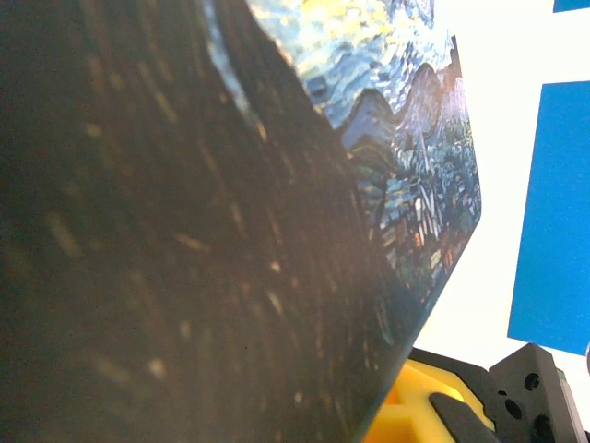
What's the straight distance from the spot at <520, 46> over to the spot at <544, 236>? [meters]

Just about 0.316m.

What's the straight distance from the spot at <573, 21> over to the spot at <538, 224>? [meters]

Just about 0.320m.

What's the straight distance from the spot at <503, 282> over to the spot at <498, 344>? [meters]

Just about 0.105m.

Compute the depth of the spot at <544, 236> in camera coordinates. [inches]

The spot at <544, 236> sits about 22.6in away.

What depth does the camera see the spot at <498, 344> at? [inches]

23.8in from the camera.

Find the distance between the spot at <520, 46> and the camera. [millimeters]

Roughly 596mm.

